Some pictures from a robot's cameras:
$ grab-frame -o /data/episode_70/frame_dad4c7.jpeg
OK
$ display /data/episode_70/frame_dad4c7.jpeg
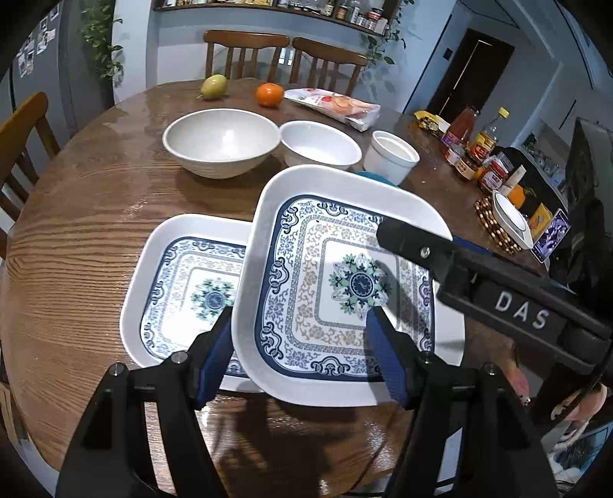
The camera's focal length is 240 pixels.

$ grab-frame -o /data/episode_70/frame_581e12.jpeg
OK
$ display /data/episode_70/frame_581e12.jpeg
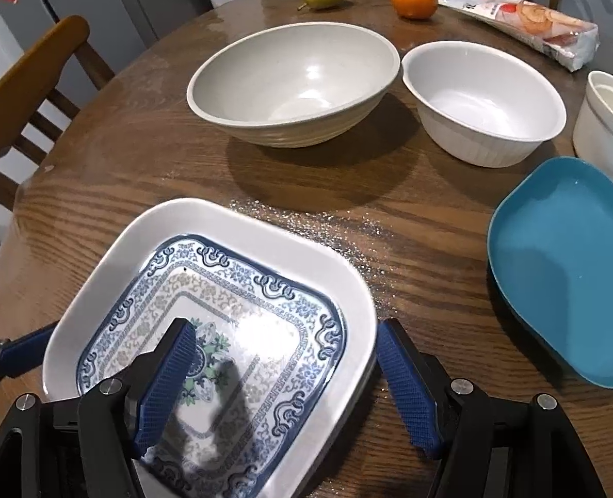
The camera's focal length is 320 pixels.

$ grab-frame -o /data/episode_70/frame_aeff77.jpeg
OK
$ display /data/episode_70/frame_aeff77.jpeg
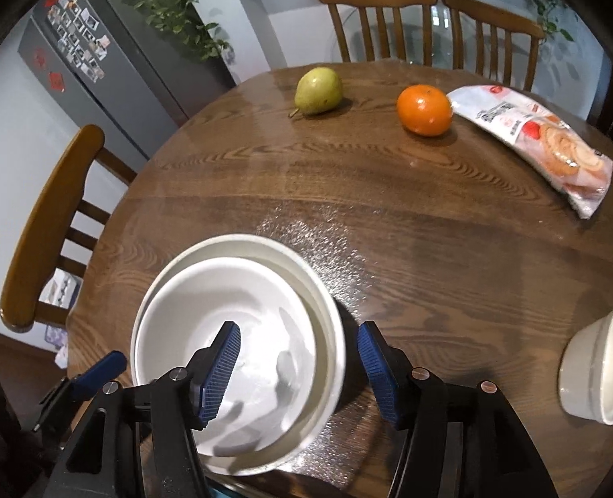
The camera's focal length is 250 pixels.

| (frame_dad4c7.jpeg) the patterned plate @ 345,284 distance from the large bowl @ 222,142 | 25.7 cm. |
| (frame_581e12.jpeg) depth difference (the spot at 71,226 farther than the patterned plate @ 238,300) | 6.9 cm. |
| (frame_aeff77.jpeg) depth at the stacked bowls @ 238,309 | 15.6 cm. |
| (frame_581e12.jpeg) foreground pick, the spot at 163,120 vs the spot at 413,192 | The spot at 413,192. |
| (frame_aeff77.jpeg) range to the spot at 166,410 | 5.0 cm. |
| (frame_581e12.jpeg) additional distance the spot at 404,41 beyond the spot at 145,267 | 10.9 cm. |
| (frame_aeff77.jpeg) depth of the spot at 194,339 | 14.8 cm. |
